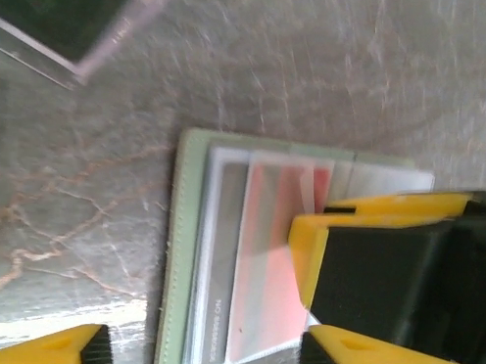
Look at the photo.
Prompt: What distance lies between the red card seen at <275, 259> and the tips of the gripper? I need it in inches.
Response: 3.3

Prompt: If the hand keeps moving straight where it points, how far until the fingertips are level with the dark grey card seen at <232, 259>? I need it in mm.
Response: 62

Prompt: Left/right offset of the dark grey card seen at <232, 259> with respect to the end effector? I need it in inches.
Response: 0.4 right

